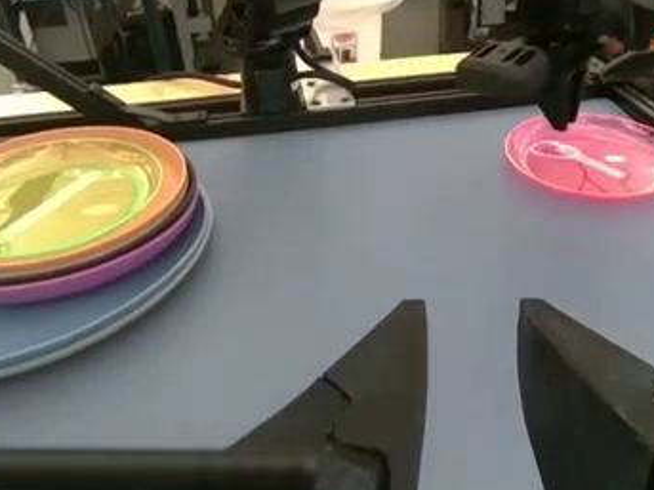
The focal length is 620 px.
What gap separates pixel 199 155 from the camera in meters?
0.583

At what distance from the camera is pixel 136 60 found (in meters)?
2.725

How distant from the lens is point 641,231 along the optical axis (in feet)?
1.413

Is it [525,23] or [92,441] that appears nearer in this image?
[92,441]

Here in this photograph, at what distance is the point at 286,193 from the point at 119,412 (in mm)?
230

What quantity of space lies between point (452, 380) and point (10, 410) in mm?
237

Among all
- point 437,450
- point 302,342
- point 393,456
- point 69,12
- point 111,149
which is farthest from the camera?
point 69,12

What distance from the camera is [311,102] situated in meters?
0.625

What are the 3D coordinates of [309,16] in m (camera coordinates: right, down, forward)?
(-0.015, -0.215, 0.575)

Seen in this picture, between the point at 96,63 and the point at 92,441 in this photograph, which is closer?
the point at 92,441

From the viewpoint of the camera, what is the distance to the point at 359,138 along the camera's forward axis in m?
0.592

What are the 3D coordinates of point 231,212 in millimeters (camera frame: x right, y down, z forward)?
(-73, -26, 498)

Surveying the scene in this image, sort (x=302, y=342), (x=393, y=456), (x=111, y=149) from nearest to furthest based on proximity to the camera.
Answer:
(x=393, y=456) → (x=302, y=342) → (x=111, y=149)

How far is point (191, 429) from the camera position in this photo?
0.329m

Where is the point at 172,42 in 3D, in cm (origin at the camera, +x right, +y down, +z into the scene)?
(-66.0, -87.9, 273.2)

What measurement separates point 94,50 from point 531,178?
2.478 metres

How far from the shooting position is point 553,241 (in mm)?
432

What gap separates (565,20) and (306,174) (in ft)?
0.827

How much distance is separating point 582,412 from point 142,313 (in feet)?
1.160

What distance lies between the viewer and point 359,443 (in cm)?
5.9

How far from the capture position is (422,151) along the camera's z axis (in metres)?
0.560

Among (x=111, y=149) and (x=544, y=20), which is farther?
(x=111, y=149)

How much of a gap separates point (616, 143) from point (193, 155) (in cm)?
39.0
